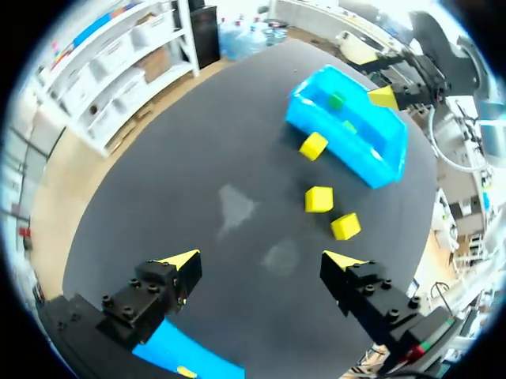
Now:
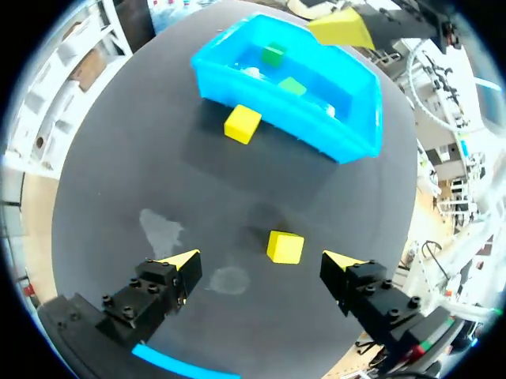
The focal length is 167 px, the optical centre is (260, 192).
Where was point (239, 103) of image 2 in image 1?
[315, 130]
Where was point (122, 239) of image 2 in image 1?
[194, 204]
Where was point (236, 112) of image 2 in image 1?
[312, 136]
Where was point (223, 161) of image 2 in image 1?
[296, 168]
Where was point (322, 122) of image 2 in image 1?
[366, 153]
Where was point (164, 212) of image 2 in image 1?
[245, 192]
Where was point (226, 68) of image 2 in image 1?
[313, 104]
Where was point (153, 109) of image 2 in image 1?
[246, 117]
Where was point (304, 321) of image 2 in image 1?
[327, 316]
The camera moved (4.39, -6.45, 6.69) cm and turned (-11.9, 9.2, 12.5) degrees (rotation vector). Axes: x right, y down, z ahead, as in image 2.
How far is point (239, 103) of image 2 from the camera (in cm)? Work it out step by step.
Same point in image 1: (315, 130)
Lens distortion: too large to triangulate
Estimated depth ≈ 17.5 cm
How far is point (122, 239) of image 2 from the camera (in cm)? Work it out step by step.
Same point in image 1: (194, 204)
Lens distortion: too large to triangulate
Estimated depth ≈ 15.3 cm
